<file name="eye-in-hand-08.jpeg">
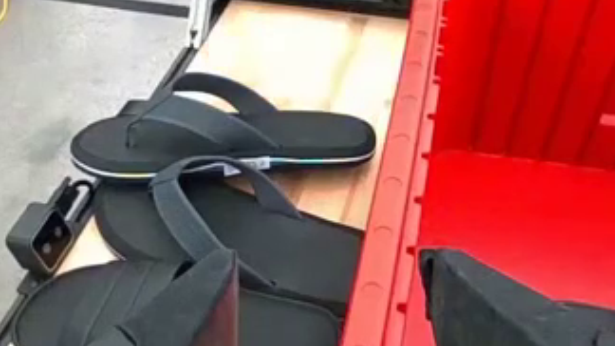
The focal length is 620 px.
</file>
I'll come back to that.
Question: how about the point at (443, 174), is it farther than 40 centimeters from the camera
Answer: Yes

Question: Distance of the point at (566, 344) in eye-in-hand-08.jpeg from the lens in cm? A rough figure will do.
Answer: 7 centimeters

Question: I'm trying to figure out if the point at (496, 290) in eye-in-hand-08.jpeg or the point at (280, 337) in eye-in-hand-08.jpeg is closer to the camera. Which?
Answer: The point at (496, 290) in eye-in-hand-08.jpeg

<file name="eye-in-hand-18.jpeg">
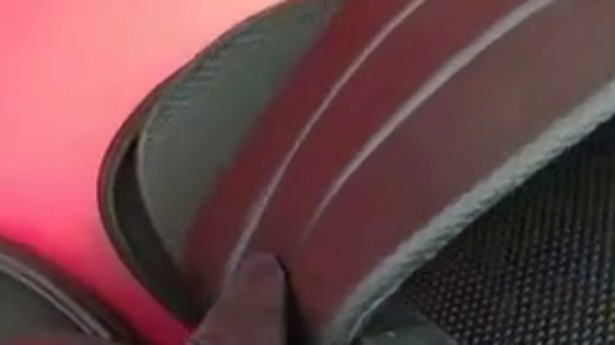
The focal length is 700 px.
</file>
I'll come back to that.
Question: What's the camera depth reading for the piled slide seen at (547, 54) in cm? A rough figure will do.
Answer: 10 centimeters

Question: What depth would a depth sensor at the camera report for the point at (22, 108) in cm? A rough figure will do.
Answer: 22 centimeters

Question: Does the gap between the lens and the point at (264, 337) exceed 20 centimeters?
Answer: No

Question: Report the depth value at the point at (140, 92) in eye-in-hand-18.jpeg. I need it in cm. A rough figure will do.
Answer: 22 centimeters

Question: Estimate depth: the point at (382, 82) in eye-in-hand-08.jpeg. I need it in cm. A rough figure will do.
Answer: 69 centimeters

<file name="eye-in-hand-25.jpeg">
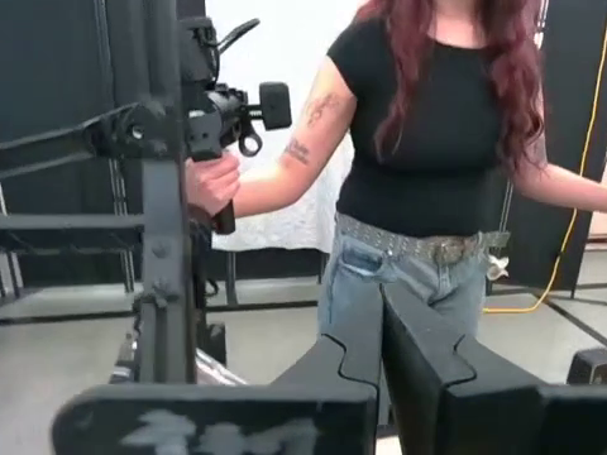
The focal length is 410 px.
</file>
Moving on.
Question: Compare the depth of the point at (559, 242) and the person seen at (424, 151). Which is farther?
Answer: The point at (559, 242)

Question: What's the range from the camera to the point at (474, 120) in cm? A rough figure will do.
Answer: 68 centimeters

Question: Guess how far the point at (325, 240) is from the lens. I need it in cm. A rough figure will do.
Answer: 257 centimeters

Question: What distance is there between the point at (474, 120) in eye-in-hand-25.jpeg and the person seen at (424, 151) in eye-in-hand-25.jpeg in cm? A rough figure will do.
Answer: 10 centimeters

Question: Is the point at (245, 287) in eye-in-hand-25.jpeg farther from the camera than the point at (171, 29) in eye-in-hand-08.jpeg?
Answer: Yes

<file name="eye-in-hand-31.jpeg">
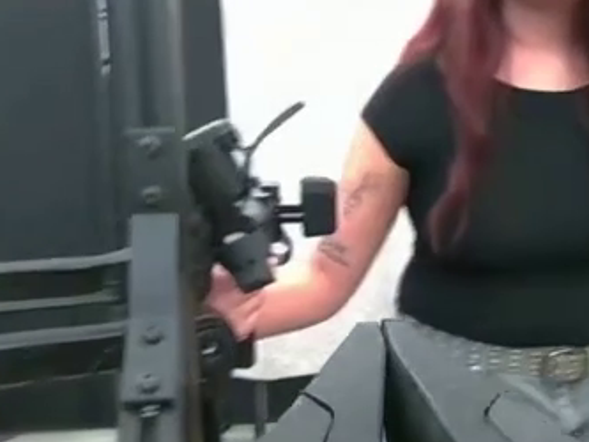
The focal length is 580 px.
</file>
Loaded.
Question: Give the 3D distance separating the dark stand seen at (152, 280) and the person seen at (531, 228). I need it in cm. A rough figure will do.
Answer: 58 centimeters

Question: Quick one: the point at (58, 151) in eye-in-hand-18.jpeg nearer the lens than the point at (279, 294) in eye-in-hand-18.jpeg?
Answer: No

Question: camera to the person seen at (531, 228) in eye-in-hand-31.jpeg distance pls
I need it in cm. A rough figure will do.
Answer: 69 centimeters

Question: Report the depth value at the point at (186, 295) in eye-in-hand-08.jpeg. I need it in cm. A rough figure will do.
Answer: 8 centimeters

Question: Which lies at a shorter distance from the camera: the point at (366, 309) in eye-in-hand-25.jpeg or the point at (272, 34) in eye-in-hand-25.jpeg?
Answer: The point at (366, 309) in eye-in-hand-25.jpeg

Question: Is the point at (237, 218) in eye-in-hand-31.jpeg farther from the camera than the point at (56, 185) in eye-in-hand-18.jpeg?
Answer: Yes

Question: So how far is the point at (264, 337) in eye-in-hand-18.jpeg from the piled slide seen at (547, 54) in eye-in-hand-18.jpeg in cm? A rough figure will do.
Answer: 6 centimeters

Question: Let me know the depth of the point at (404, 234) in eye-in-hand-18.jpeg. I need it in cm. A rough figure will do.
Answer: 9 centimeters

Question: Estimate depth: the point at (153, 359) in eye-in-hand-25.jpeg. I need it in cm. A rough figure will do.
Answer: 22 centimeters

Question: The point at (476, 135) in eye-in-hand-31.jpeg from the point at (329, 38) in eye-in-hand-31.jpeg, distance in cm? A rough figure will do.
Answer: 162 centimeters

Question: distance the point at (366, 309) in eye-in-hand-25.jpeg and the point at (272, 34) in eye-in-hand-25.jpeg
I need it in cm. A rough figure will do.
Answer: 223 centimeters

